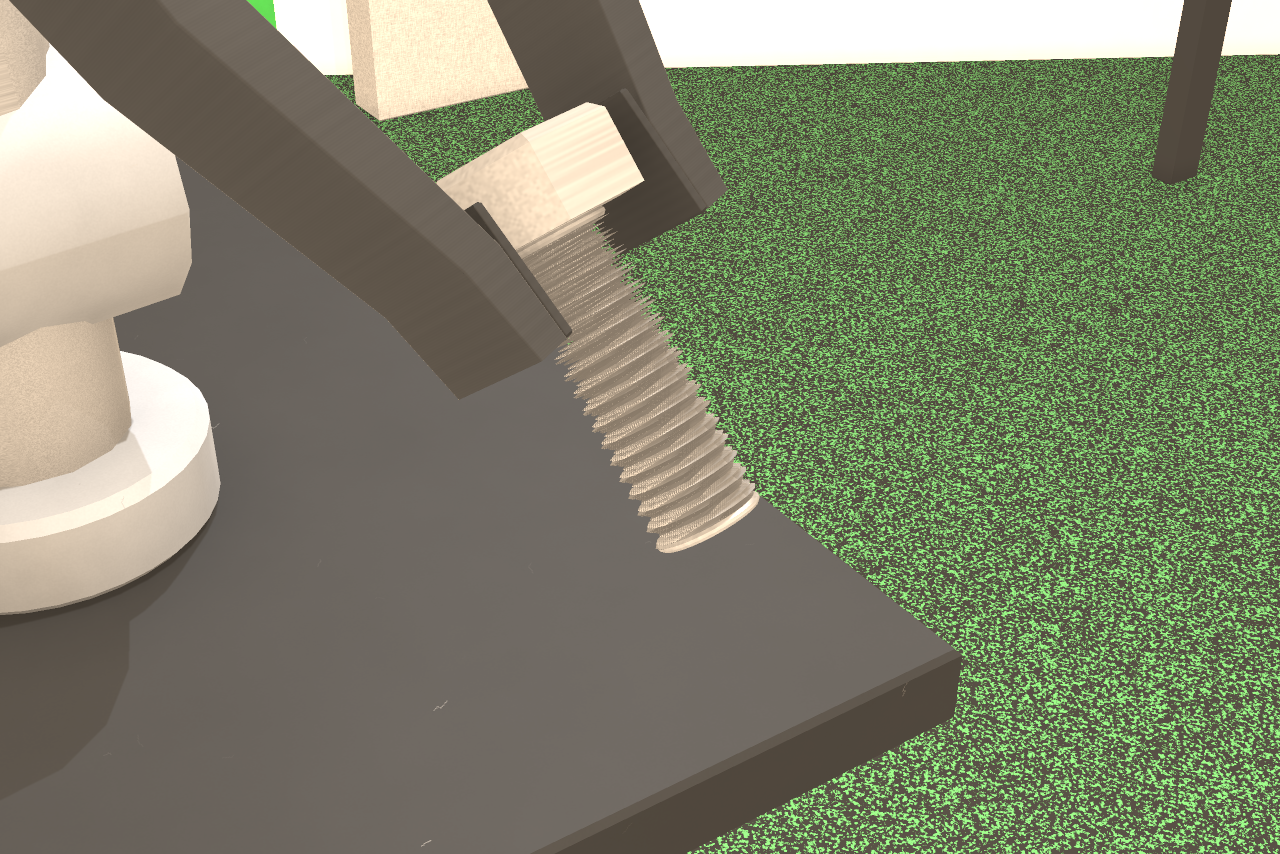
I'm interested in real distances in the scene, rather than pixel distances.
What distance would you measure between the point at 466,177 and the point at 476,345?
0.03 meters

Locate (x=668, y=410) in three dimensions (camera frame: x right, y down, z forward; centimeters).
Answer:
(0.5, -0.3, 25.9)

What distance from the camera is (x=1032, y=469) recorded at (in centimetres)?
221.0

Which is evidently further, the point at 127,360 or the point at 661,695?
the point at 127,360

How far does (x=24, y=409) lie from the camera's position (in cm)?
50.1

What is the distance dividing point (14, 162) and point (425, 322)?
0.886ft

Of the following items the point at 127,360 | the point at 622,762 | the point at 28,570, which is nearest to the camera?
the point at 622,762

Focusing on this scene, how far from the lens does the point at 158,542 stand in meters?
0.53

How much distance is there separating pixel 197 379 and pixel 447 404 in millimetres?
104

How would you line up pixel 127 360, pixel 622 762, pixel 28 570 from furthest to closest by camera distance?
pixel 127 360, pixel 28 570, pixel 622 762

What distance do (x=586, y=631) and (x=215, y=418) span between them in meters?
0.19

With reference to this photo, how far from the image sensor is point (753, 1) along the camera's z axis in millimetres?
3515

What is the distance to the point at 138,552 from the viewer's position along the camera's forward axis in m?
0.52

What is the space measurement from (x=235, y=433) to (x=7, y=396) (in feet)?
0.39

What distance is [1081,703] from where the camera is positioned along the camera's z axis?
5.925 feet

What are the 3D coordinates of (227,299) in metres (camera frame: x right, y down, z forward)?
(-0.181, -0.056, 0.697)

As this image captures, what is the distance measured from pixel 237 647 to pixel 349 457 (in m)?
0.11

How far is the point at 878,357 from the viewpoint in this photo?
2474 millimetres

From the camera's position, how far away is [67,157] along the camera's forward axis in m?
0.47

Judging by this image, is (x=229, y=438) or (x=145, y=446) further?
(x=229, y=438)

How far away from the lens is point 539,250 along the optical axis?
0.831ft

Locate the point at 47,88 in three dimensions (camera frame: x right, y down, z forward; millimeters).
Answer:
(-177, -101, 476)
